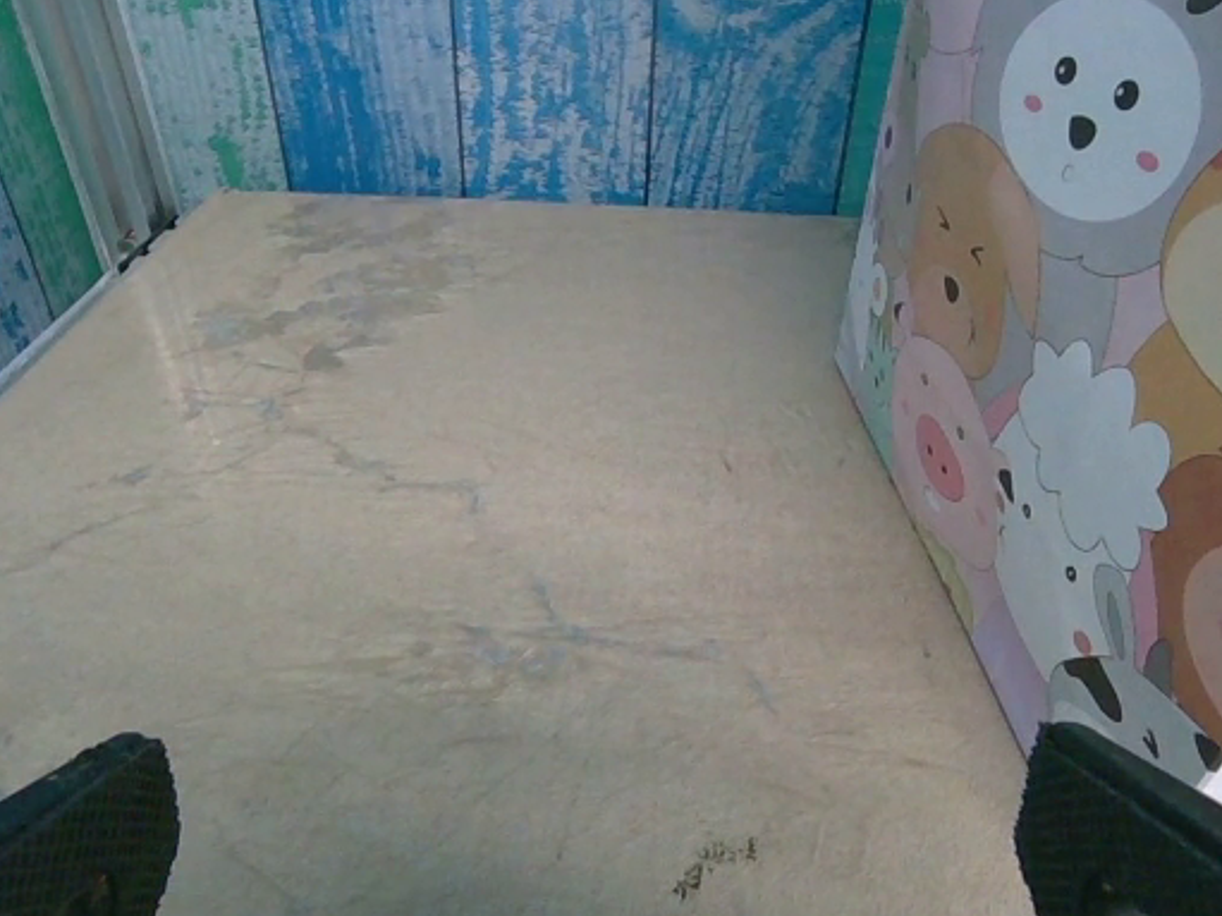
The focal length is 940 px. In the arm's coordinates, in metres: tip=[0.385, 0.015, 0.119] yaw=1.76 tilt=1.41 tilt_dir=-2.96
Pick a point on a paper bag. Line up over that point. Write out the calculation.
Paper bag: at (1113, 312)
Going straight down, the gripper lands: below the picture
Gap right in the picture ≈ 0.096 m
Gap up in the picture ≈ 0.097 m
Picture right, in the arm's axes = (cos(yaw), sin(yaw)) = (cos(1.76), sin(1.76)) = (-0.188, 0.982)
Picture up, in the arm's axes = (-sin(yaw), cos(yaw)) = (-0.982, -0.188)
Move = gap right × picture right + gap up × picture up = 0.096 × (-0.188, 0.982) + 0.097 × (-0.982, -0.188) = (-0.113, 0.076) m
Goal = tip + move = (0.385, 0.015) + (-0.113, 0.076) = (0.272, 0.091) m
Length of the move = √((-0.113)² + 0.076²) = 0.136 m
Lined up already (within 0.02 m)? 0.136 ≥ 0.02, so no
